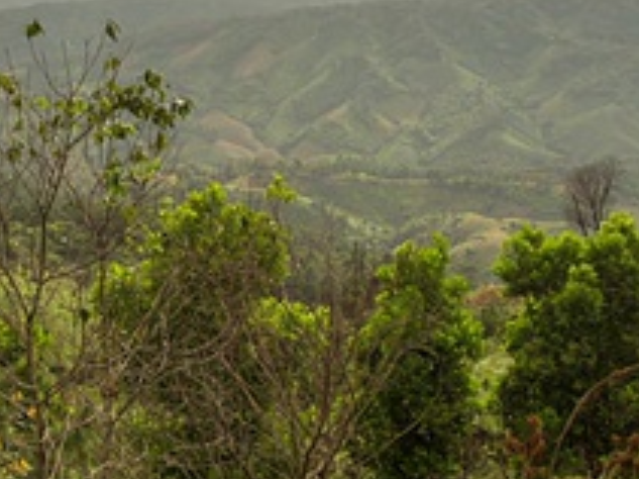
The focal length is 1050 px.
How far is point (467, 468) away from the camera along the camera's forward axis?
1216 inches

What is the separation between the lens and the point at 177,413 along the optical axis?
70.1 feet

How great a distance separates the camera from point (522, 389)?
86.9 feet

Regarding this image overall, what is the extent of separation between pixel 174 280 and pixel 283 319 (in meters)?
5.18

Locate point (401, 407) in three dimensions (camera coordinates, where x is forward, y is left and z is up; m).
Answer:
(23.10, -1.65, -3.59)

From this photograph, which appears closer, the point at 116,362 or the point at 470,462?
the point at 116,362

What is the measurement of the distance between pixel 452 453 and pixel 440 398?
149 cm

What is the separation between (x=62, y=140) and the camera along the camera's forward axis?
11762 millimetres

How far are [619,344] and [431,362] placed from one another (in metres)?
5.65

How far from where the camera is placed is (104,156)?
12.2 meters

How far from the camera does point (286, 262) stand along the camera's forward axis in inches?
906

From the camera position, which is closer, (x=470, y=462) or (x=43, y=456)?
(x=43, y=456)

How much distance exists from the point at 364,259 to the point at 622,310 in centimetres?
1146

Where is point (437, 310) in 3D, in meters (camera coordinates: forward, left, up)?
(22.97, -2.34, -1.51)

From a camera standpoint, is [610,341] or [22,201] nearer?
[22,201]

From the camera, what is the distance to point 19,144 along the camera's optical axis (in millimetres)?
11653

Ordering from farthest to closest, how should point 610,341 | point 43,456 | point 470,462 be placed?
point 470,462 > point 610,341 > point 43,456

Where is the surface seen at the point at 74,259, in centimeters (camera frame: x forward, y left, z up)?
(1477, 350, -26)

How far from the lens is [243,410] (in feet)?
61.7

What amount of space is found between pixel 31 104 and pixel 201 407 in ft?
29.0

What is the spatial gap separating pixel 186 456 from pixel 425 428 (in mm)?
5167

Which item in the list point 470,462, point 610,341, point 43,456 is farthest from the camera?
point 470,462

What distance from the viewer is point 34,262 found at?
14.1 m
